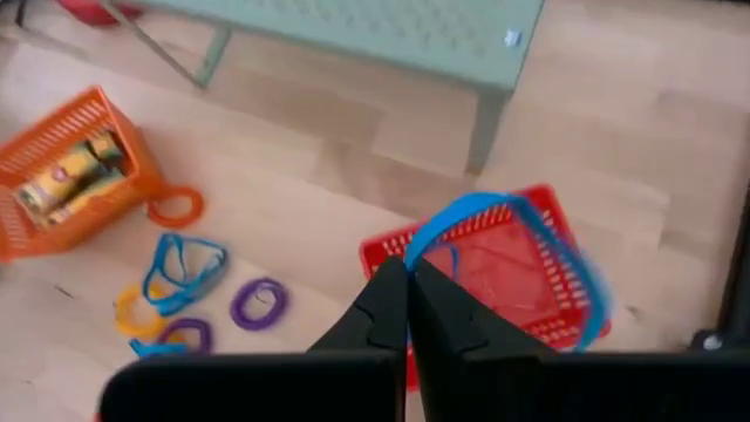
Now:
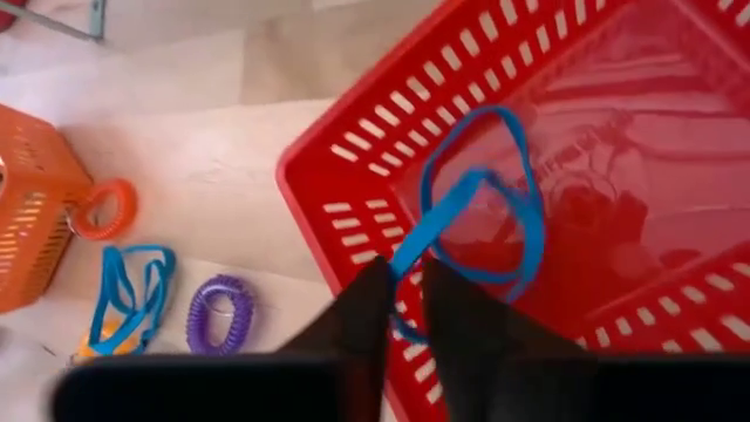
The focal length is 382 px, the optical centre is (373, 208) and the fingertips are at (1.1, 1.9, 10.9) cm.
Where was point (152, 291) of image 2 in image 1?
[203, 274]
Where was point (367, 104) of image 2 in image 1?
[411, 232]
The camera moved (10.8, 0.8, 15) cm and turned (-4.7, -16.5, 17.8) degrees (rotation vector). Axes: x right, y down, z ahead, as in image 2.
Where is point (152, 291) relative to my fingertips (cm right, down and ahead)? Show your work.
In image 1: (203, 274)
Lens distortion: small
Corrected for the turn = (203, 274) rotated by (4.7, 16.5, -17.8) degrees = (343, 267)
Disparity in x = 343 - 152 = 191 px
Pixels from centre = 343 - 373 = -30 px
Depth = (focal length * move right - pixels from centre * move ahead) / disparity = (382 * 10.8 - (-30) * 15) / 191 = (4125.6 - (-450)) / 191 = 4575.6 / 191 = 24.0 cm
Right of the camera = (x - centre x) * depth / focal length = (152 - 373) * 24.0 / 382 = -13.9 cm
Down from the camera = (y - centre y) * depth / focal length = (291 - 208) * 24.0 / 382 = 5.2 cm
From the fingertips = (right, down, depth) - fingertips = (-13.9, 5.2, 24.0) - (1.1, 1.9, 10.9) = (-15.0, 3.3, 13.1) cm
Would closing now pinch that exact spot? no
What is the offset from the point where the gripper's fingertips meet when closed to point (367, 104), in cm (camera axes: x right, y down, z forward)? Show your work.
In image 1: (411, 232)
Lens distortion: small
Corrected for the turn = (411, 232) rotated by (4.7, 16.5, -17.8) degrees = (528, 170)
Disparity in x = 528 - 367 = 161 px
Pixels from centre = 528 - 373 = 155 px
Depth = (focal length * move right - pixels from centre * move ahead) / disparity = (382 * 10.8 - 155 * 15) / 161 = (4125.6 - 2325) / 161 = 1800.6 / 161 = 11.2 cm
Right of the camera = (x - centre x) * depth / focal length = (367 - 373) * 11.2 / 382 = -0.2 cm
Down from the camera = (y - centre y) * depth / focal length = (104 - 208) * 11.2 / 382 = -3.0 cm
From the fingertips = (right, down, depth) - fingertips = (-0.2, -3.0, 11.2) - (1.1, 1.9, 10.9) = (-1.3, -4.9, 0.3) cm
Would closing now pinch that exact spot? no
